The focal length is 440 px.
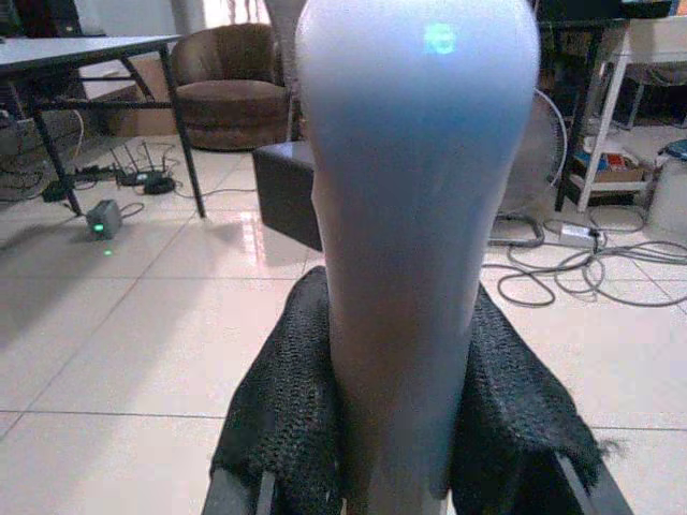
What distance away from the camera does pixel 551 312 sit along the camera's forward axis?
3.611 feet

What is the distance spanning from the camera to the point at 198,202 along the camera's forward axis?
1.62 metres

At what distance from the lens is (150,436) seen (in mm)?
833

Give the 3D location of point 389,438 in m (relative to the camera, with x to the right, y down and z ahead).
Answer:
(0.006, 0.025, 0.061)

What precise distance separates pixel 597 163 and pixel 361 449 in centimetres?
169.1

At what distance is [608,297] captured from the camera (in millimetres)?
1145

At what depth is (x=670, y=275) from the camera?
1222 mm

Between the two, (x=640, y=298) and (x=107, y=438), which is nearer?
(x=107, y=438)

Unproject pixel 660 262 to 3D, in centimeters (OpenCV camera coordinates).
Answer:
(91.9, 1.1, 127.7)

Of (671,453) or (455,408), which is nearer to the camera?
(455,408)

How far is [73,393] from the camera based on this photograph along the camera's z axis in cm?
93.1

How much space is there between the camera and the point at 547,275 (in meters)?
1.24

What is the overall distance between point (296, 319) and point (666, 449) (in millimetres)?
975

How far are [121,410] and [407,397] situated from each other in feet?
3.27

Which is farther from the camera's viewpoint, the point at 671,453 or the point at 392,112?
the point at 671,453

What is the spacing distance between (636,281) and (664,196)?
37.3cm

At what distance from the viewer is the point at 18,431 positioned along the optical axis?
2.800ft

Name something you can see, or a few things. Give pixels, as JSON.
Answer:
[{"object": "white handle", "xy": [413, 216]}]
